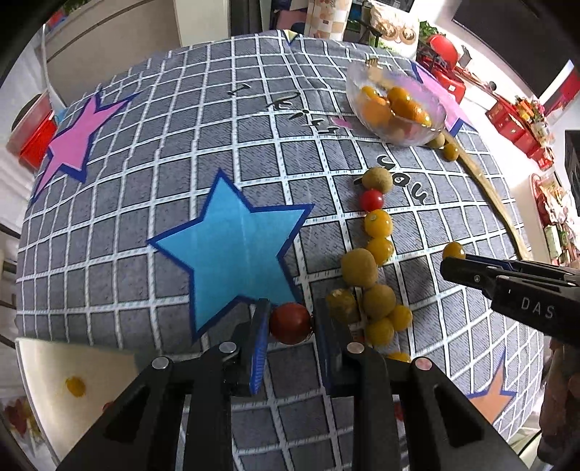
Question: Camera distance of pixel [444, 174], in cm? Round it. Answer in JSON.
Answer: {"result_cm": 21}

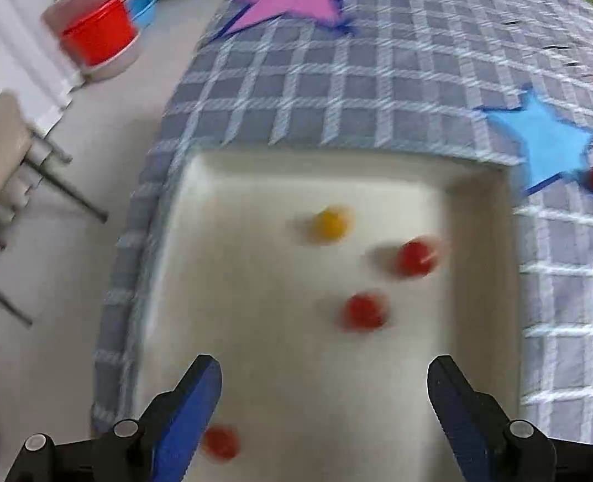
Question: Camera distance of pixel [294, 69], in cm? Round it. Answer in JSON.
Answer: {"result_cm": 28}

